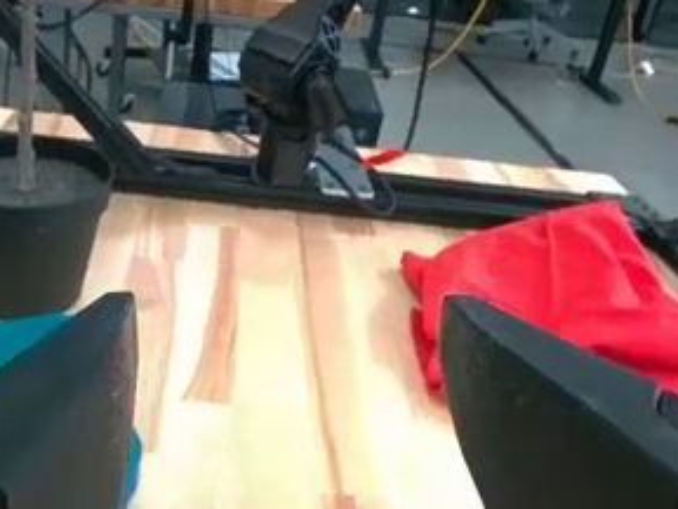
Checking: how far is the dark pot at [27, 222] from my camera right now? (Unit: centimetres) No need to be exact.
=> 45 centimetres
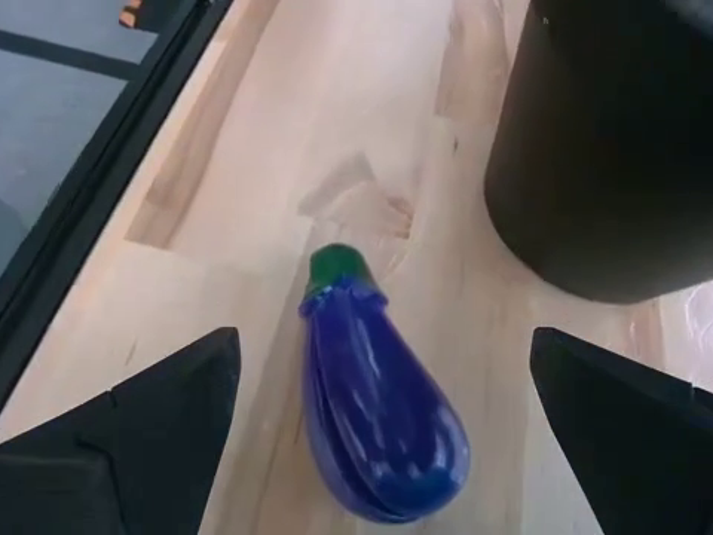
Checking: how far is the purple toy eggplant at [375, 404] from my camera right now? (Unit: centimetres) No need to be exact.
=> 11 centimetres
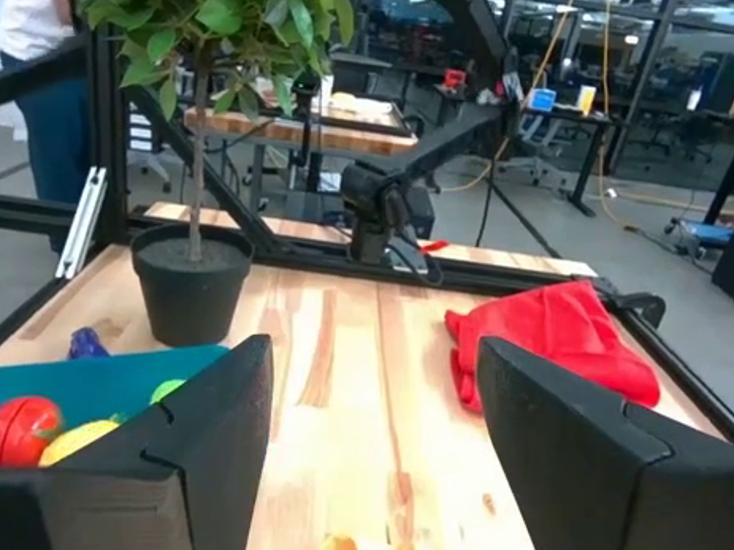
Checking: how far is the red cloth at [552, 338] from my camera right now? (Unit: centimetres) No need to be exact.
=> 61 centimetres
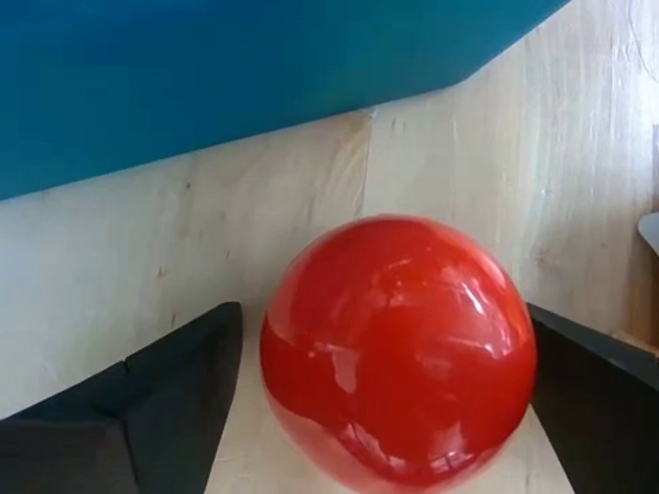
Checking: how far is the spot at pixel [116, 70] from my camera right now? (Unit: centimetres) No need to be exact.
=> 6 centimetres
